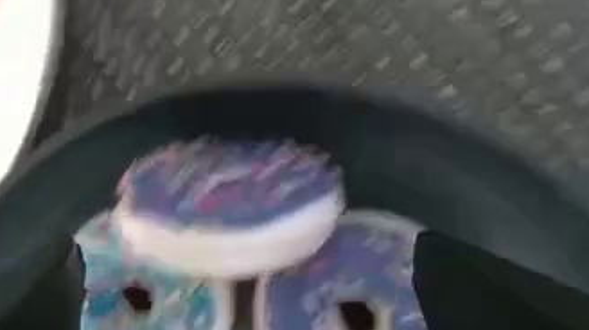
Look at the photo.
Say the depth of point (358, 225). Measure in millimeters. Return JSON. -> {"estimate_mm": 142}
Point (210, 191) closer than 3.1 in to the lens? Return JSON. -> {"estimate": false}
